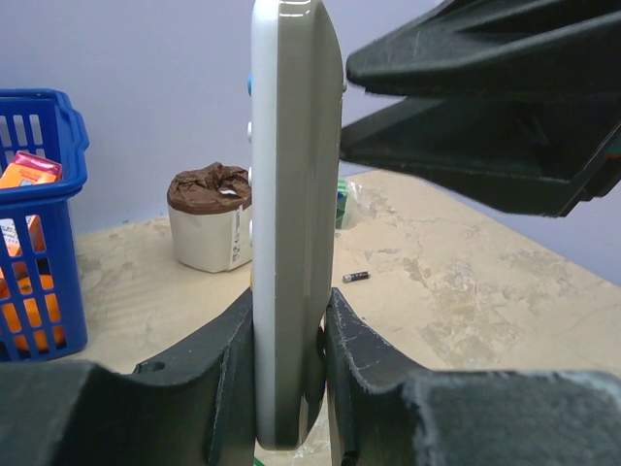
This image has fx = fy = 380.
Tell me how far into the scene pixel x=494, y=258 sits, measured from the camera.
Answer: That's 65.1 cm.
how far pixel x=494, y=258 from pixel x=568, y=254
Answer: Close to 17.4 cm.
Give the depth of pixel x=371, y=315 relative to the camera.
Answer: Estimated at 50.0 cm.
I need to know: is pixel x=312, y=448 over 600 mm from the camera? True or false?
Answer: False.
